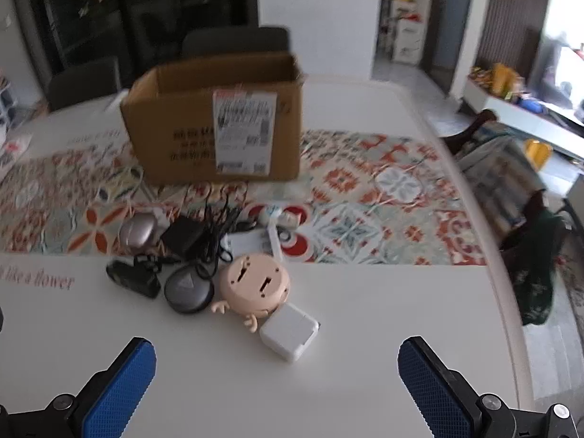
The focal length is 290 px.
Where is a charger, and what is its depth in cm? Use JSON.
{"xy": [290, 331], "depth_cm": 26.1}
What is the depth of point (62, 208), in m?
0.411
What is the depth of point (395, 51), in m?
2.693
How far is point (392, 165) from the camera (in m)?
0.437
